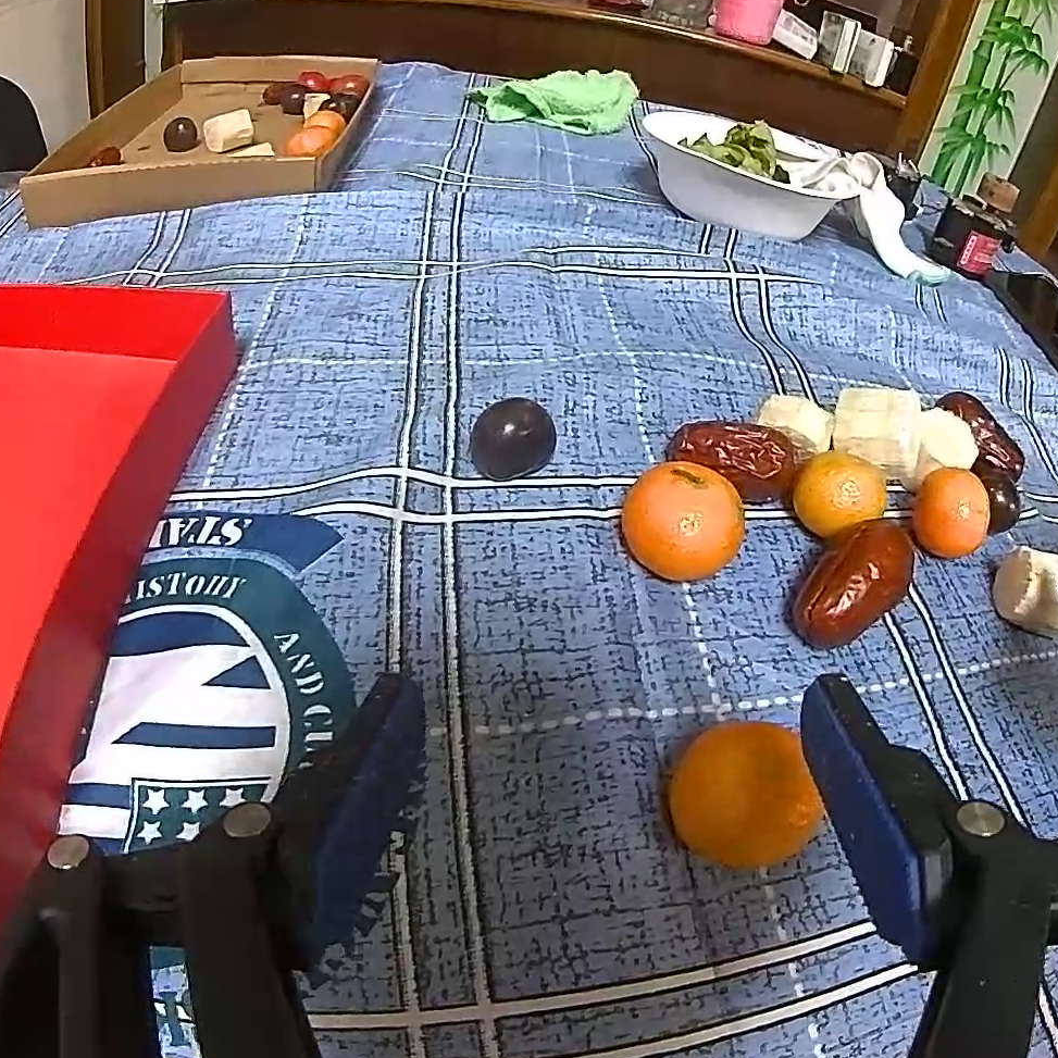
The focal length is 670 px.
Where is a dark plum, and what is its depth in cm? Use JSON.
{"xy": [513, 436], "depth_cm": 20.8}
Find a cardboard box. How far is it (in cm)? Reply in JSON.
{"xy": [181, 176], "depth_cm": 27.8}
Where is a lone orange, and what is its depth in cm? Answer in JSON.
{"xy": [743, 792], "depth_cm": 13.4}
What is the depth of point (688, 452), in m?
0.223
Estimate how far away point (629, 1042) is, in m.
0.109
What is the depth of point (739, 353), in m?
0.293
